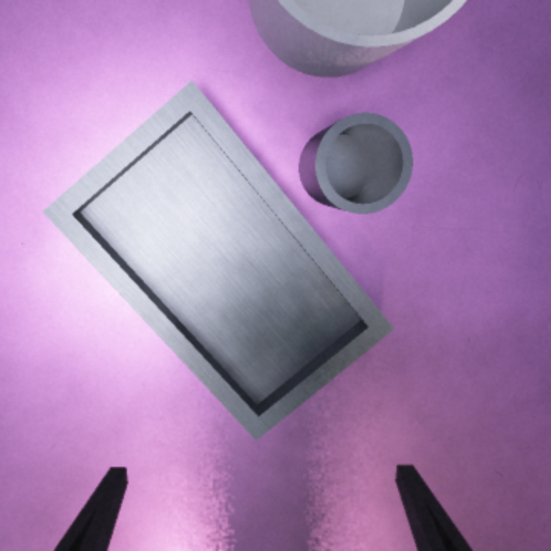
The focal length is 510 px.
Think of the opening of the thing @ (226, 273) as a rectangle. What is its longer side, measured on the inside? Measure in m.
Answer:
0.122 m
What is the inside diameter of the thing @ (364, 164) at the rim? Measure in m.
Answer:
0.030 m
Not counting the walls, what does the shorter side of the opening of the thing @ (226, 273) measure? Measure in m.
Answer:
0.066 m
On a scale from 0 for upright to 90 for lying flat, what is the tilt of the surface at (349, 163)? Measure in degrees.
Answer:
90°
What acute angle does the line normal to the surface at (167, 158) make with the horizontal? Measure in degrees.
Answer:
90°
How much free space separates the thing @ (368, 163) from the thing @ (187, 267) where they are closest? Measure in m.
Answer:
0.010 m
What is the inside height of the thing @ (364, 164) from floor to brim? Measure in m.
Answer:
0.043 m
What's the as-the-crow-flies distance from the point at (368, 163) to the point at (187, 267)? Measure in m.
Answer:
0.096 m
